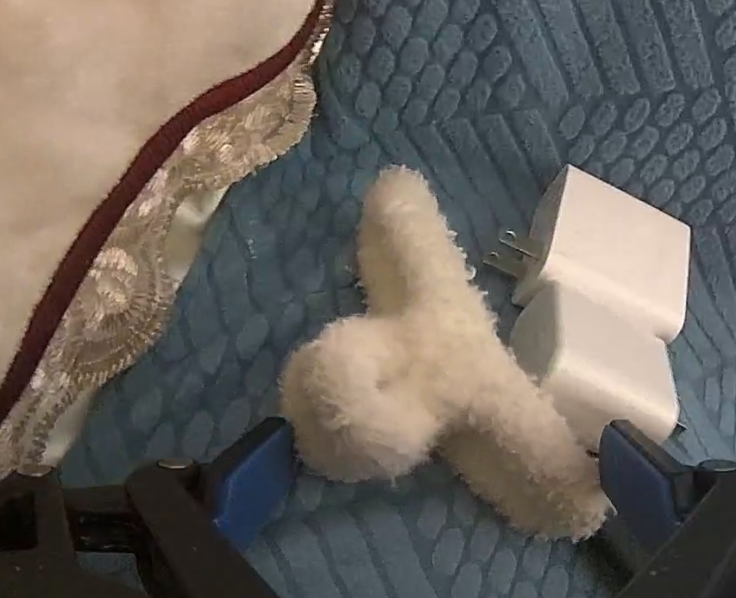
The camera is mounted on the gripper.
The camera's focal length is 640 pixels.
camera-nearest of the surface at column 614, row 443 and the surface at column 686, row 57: surface at column 614, row 443
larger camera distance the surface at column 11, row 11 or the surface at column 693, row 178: surface at column 693, row 178
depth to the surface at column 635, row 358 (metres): 0.165
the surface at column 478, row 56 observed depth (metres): 0.181
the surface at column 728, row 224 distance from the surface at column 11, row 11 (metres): 0.221
